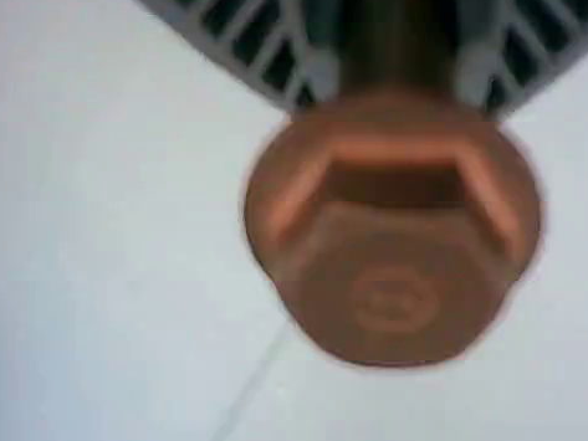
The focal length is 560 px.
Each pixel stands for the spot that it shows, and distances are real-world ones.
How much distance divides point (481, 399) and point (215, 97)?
0.198 meters

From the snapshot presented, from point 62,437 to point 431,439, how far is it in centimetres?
18.4

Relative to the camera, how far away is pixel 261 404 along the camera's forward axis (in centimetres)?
28.0

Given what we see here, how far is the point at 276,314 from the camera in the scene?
0.279 metres

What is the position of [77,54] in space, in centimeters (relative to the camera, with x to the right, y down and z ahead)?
(-10.6, -8.1, 27.2)

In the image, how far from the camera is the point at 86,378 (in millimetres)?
275

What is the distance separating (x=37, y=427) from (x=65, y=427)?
0.014 m

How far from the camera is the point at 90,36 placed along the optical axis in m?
0.273

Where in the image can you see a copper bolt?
[390, 235]

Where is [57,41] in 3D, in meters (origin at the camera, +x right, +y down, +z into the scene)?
(-0.115, -0.087, 0.272)

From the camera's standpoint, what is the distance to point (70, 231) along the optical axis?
0.898 ft

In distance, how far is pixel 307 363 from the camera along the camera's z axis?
0.920 ft

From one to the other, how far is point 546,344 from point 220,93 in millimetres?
201

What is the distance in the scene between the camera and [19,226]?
27.3cm

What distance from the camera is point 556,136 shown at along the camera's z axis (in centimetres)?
28.5
